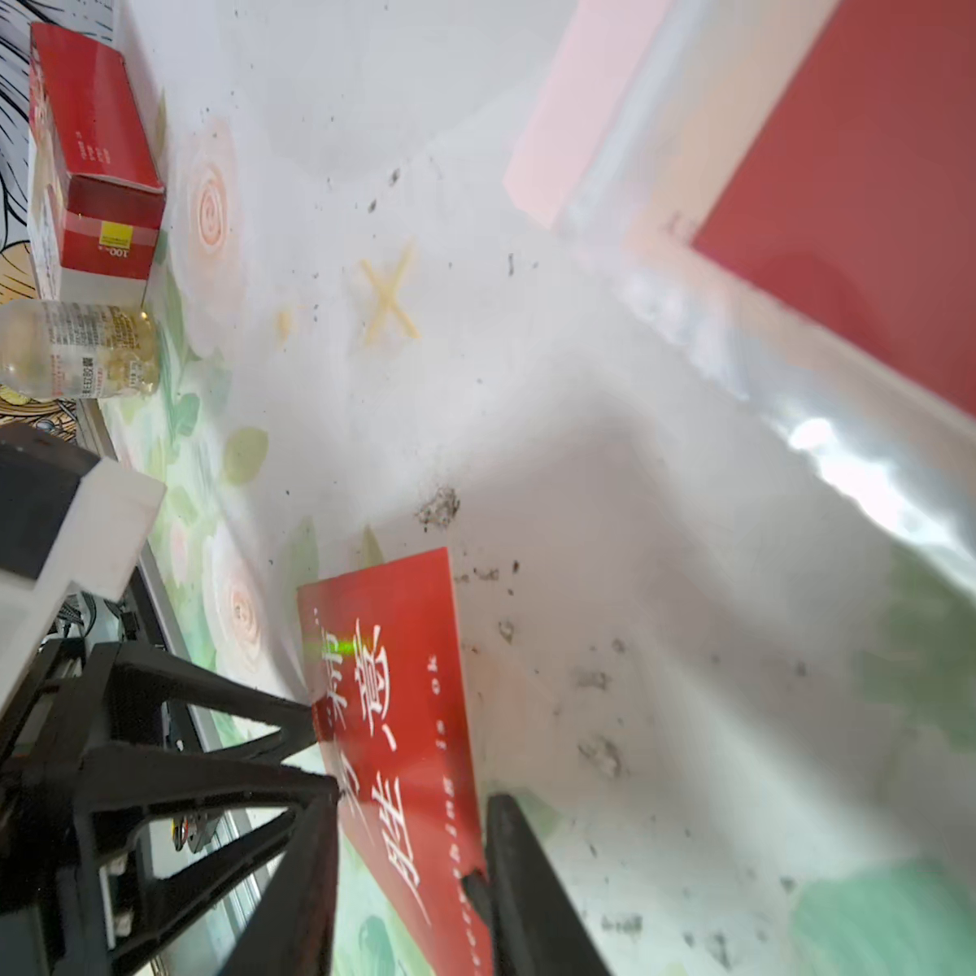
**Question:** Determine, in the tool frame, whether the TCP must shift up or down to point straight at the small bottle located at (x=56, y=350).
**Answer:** up

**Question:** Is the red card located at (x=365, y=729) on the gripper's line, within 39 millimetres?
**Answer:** No.

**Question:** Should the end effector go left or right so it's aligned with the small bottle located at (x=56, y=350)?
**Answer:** left

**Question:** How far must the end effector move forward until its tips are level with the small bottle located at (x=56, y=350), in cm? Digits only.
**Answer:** 23.9

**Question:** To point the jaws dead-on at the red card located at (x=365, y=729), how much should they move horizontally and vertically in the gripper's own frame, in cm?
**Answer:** 1.5 left; 5.4 down

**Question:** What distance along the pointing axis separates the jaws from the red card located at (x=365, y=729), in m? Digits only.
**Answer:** 0.069

